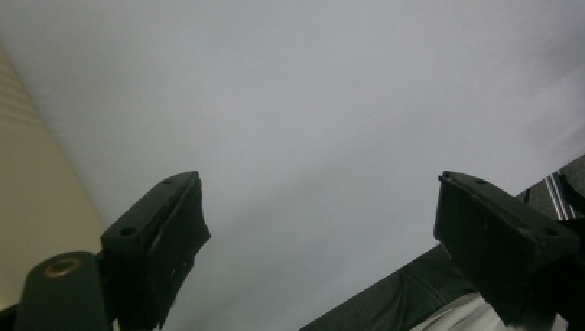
Camera distance of the spot at pixel 318,182?
0.284 meters

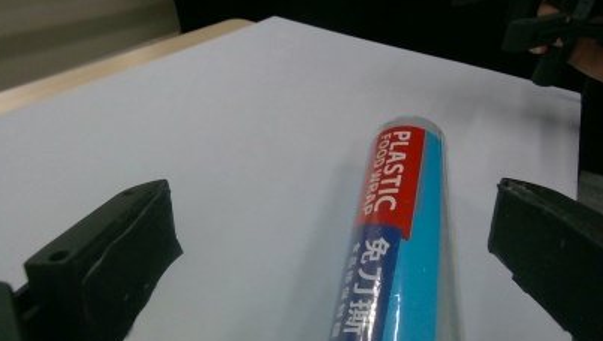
Camera distance of the spot at pixel 355,238?
0.178 meters

